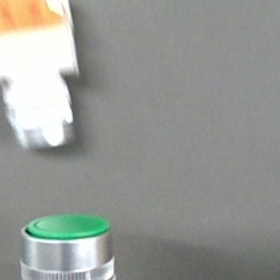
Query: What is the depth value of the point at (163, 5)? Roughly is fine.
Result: 0.24 m
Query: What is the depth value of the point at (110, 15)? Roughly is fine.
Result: 0.24 m
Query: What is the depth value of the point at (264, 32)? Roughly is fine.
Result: 0.24 m
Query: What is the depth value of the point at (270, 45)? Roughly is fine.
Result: 0.24 m
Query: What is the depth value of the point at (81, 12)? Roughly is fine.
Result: 0.24 m
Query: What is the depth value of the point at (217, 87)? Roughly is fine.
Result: 0.24 m
